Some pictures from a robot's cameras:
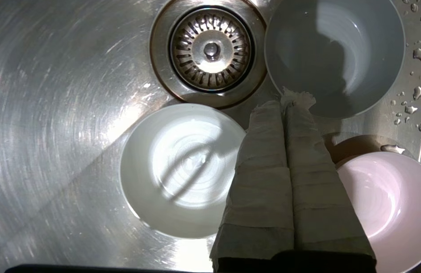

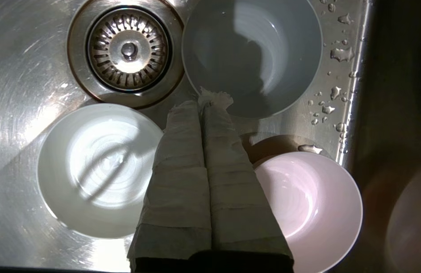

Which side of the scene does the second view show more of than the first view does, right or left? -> right
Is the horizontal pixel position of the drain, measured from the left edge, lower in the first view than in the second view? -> no
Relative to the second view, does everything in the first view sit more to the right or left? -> right
